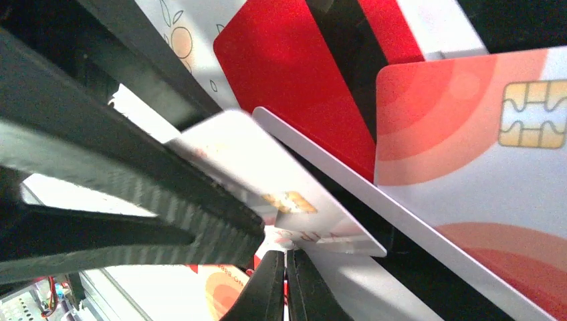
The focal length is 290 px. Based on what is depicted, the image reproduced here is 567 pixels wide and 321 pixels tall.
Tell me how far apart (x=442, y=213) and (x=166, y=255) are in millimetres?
62

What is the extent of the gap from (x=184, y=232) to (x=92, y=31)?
0.050m

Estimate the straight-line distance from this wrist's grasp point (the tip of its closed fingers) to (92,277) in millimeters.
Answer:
303

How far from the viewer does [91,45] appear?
6.6 centimetres

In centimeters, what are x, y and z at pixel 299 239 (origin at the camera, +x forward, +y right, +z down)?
(8.7, 0.5, 2.3)

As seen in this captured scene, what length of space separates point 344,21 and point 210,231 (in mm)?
54

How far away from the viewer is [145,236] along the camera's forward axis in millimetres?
67

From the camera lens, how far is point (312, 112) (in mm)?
75

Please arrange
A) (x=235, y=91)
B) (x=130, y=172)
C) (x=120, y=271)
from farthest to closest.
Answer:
(x=120, y=271) → (x=235, y=91) → (x=130, y=172)

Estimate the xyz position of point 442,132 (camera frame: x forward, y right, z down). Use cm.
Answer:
(5.7, 3.1, -0.6)

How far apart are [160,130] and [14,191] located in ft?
0.193

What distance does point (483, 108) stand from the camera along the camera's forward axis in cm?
5.1

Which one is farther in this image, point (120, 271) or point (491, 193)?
point (120, 271)

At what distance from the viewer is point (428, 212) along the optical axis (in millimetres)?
63

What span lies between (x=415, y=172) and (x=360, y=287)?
0.128 feet

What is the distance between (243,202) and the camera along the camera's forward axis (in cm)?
7.2

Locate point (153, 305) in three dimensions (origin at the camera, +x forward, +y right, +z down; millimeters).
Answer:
(210, -97, 105)

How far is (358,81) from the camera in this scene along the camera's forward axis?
6.5 centimetres

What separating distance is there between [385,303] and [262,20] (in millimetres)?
83

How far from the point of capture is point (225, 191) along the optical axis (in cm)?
6.7

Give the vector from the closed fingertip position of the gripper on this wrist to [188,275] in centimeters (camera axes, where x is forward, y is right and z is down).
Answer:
(5.8, -5.4, 2.6)

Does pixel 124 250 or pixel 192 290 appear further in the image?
pixel 192 290

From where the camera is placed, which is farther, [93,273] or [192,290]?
[93,273]

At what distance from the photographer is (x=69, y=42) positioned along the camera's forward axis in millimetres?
66

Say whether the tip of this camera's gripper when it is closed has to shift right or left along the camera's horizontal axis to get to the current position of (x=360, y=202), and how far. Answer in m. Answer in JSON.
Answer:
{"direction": "right", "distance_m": 0.017}

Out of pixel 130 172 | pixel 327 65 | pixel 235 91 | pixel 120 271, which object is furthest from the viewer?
pixel 120 271

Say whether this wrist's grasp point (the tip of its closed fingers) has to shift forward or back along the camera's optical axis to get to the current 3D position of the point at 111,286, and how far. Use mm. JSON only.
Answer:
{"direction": "forward", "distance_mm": 169}
